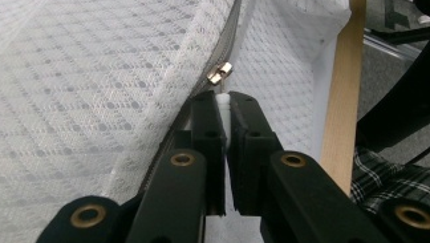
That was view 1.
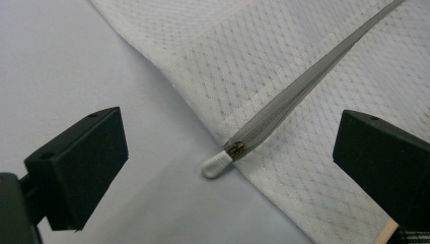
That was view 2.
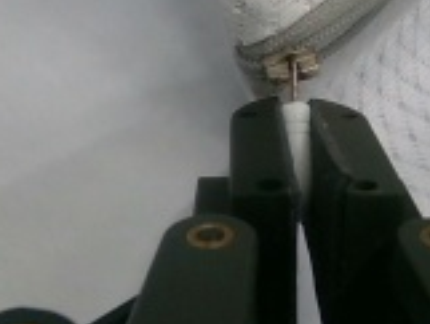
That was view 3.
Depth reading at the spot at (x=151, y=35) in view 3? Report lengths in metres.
0.123
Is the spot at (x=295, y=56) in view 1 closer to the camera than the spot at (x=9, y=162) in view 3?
No
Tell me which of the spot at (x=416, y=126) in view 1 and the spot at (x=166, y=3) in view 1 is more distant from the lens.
spot at (x=416, y=126) in view 1
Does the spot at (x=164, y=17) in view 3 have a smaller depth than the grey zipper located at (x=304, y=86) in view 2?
Yes
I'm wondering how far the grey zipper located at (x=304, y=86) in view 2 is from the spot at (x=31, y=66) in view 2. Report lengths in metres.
0.202
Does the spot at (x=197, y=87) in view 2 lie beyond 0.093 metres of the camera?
Yes
